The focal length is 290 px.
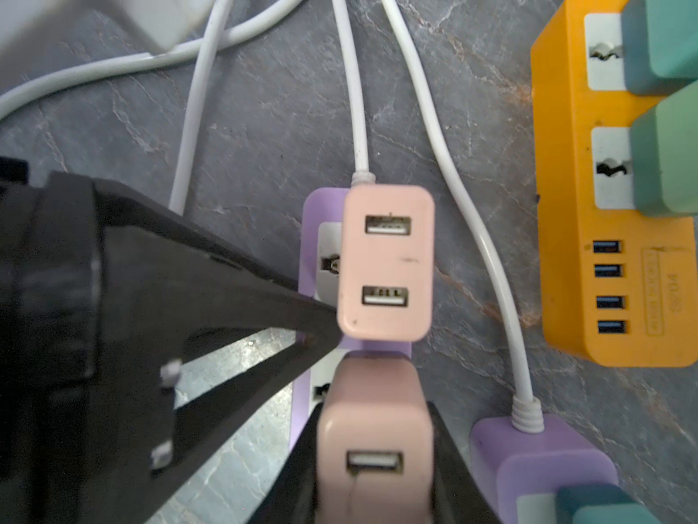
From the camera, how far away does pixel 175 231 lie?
0.103 metres

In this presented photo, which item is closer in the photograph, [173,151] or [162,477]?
[162,477]

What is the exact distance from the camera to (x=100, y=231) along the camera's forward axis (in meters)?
0.064

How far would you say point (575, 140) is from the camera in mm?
119

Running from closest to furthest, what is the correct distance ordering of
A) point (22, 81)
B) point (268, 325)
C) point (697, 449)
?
point (268, 325) < point (697, 449) < point (22, 81)

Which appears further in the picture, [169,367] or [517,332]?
[517,332]

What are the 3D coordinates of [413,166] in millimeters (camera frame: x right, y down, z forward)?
(36, -48, 156)

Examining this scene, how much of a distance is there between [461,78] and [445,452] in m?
0.167

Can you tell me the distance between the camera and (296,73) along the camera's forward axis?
0.165m

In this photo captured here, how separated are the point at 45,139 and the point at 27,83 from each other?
3.0 centimetres

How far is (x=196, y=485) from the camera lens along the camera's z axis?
6.22 inches

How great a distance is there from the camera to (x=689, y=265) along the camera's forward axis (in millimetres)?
112

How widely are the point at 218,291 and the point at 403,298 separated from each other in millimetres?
46

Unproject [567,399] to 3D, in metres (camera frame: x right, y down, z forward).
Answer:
(0.111, 0.065, 0.142)

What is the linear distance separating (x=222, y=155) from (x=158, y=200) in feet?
0.136

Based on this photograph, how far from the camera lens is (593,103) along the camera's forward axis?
0.391 feet

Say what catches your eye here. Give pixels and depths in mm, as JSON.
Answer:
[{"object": "orange power strip", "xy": [560, 181], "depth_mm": 129}]

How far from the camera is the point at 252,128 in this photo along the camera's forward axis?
0.165 m
